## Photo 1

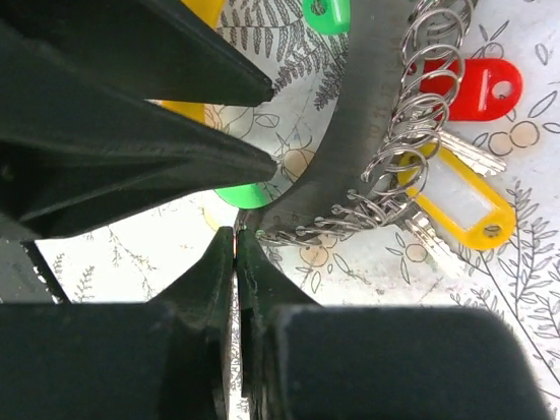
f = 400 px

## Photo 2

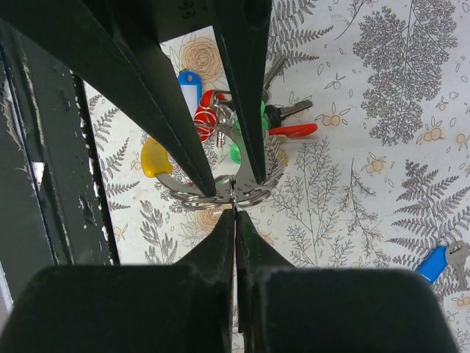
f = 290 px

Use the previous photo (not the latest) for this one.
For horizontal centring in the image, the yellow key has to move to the left.
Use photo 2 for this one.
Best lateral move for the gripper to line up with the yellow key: left.
